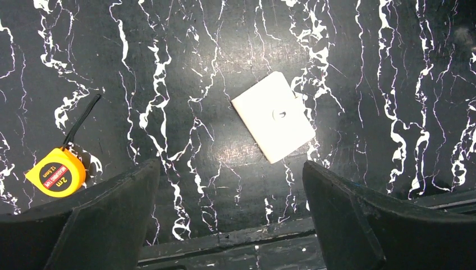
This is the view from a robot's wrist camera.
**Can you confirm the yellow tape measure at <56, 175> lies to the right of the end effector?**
no

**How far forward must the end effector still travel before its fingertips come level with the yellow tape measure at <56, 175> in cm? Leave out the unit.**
7.8

